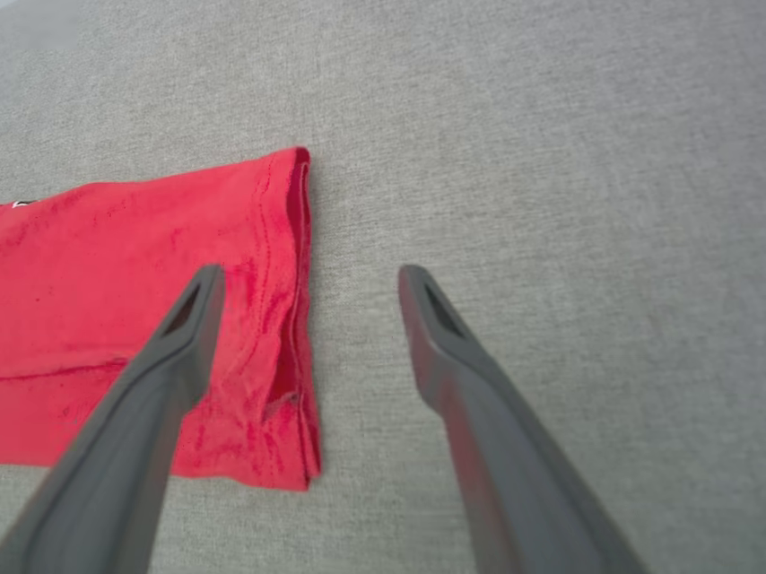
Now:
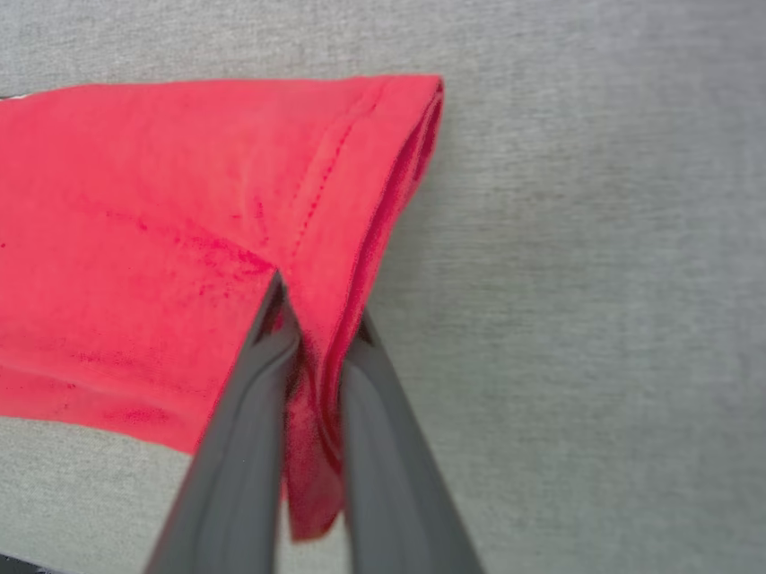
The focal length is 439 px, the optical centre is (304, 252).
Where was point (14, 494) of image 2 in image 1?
hidden
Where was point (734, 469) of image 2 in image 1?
[675, 413]
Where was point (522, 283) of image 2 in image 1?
[467, 278]
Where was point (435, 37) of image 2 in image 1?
[385, 122]
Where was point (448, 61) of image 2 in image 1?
[395, 135]
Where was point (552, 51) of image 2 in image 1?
[464, 122]
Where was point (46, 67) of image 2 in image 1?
[112, 167]
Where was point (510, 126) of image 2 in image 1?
[442, 171]
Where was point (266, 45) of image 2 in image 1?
[271, 138]
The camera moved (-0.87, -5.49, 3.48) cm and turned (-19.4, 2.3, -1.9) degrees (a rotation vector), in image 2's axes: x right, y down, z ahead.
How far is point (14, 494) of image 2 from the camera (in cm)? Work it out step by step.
Same point in image 1: hidden, so can't triangulate
Estimated depth: about 19.2 cm
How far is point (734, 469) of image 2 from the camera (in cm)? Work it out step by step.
Same point in image 1: (675, 413)
Lens distortion: too large to triangulate
Estimated depth: about 11.8 cm
